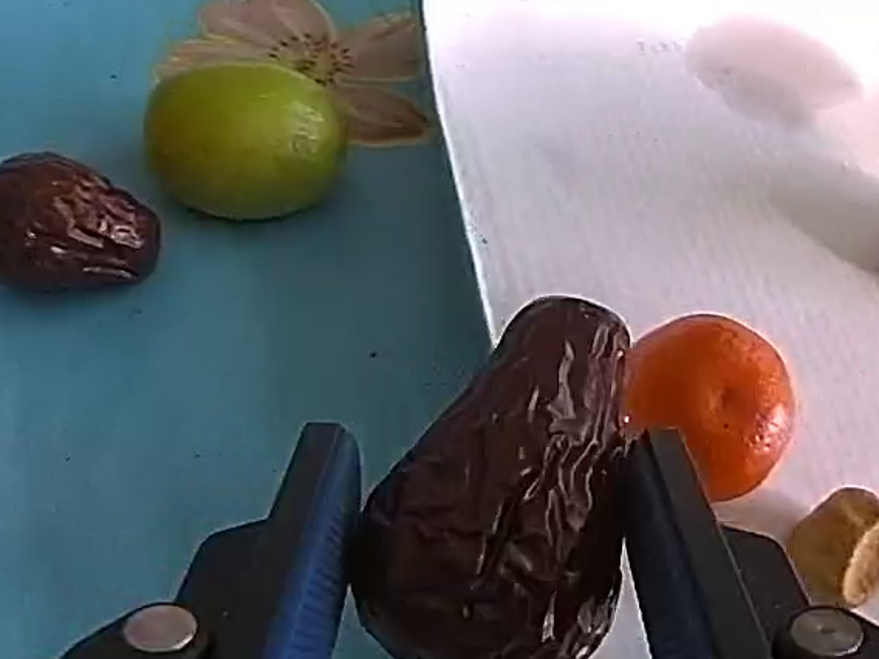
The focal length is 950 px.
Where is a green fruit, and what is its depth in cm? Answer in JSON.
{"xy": [245, 139], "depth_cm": 21.6}
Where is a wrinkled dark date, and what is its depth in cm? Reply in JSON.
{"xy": [485, 553], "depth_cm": 10.5}
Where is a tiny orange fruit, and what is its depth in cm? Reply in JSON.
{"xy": [709, 378], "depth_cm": 18.3}
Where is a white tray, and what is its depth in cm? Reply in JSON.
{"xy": [683, 119], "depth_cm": 27.1}
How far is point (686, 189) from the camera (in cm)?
25.5
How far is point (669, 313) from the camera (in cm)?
23.0
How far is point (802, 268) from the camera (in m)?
0.245
